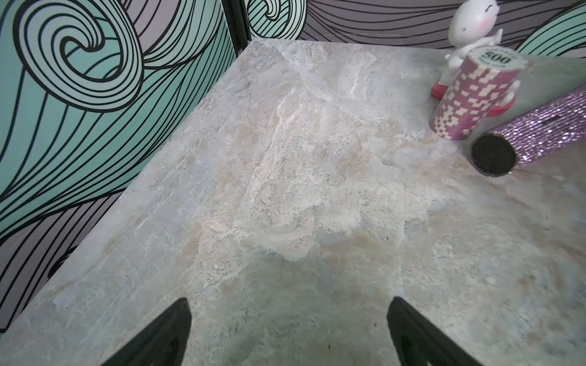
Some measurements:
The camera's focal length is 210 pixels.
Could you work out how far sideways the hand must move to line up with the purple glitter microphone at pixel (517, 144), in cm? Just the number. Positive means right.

+18.1

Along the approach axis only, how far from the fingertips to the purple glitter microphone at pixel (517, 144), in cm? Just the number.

9.7

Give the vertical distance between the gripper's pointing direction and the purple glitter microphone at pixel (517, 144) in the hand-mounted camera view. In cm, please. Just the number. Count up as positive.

+4.3

